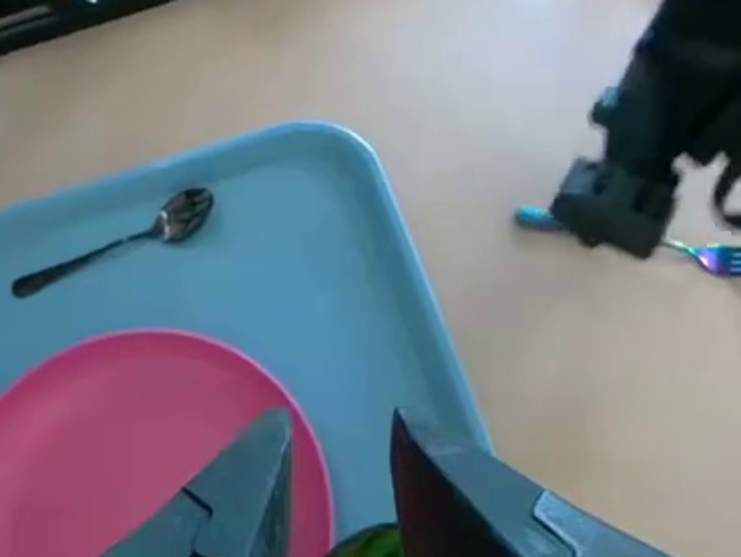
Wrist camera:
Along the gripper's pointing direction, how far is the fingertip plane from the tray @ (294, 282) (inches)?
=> 14.3 inches
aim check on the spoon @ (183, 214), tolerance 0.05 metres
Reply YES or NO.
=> NO
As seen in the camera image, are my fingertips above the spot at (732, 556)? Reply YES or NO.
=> YES
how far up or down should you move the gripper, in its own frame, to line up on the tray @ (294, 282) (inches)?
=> 3.0 inches down
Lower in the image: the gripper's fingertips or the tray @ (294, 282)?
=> the gripper's fingertips
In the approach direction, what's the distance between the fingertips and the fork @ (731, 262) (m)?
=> 0.337 metres
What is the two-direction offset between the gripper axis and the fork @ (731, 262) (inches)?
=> 11.4 inches right, then 2.1 inches down
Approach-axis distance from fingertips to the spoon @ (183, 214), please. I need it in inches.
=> 16.1 inches
